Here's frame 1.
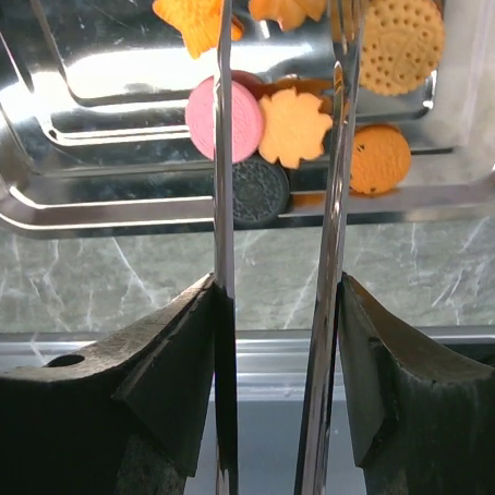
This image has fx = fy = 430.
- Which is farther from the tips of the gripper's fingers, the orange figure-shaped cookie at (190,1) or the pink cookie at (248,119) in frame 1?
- the orange figure-shaped cookie
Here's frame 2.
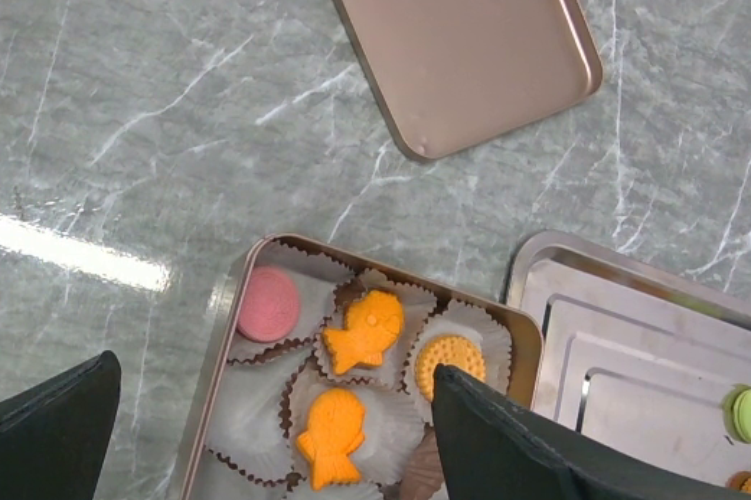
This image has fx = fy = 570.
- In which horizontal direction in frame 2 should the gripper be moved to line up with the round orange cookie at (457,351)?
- right
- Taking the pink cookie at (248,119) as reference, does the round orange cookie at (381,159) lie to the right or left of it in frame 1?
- right
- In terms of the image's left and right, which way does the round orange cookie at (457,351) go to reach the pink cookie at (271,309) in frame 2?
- left
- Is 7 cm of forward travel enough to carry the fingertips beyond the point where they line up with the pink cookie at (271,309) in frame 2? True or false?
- false
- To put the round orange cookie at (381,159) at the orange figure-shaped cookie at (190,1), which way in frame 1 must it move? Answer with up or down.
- up
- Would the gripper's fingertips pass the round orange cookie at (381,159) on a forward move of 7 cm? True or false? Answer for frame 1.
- false
